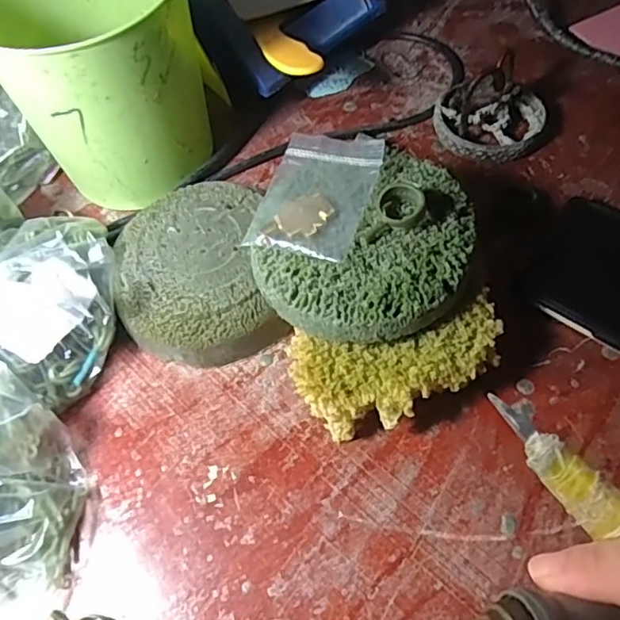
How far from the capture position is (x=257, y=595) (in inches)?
9.69

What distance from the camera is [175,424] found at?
0.952 ft

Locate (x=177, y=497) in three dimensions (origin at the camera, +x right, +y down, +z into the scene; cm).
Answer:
(-6.2, 8.8, 27.1)

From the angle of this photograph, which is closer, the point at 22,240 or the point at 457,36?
the point at 22,240

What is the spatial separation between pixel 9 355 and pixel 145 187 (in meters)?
0.129

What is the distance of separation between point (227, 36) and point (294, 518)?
288 millimetres

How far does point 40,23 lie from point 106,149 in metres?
0.095

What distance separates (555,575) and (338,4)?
367 mm

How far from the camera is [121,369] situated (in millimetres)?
309

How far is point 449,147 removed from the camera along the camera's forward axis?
366 mm

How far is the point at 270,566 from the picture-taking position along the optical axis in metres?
0.252

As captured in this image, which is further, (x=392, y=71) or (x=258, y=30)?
(x=392, y=71)

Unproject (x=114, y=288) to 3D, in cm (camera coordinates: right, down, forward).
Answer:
(-10.2, -1.1, 30.0)

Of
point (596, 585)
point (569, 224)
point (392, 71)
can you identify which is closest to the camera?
point (596, 585)

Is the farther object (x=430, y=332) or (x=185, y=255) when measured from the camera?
(x=185, y=255)

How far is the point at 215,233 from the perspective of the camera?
1.004 feet

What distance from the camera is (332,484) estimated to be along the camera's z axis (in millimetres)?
268

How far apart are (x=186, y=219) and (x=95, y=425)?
0.118 meters

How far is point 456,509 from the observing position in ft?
0.846

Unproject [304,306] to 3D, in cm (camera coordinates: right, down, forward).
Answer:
(-0.3, -0.2, 25.4)

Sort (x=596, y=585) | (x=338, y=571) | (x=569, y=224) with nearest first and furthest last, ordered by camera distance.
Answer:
1. (x=596, y=585)
2. (x=338, y=571)
3. (x=569, y=224)

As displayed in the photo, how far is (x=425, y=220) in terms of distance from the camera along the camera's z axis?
0.263m

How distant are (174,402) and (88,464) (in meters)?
0.050
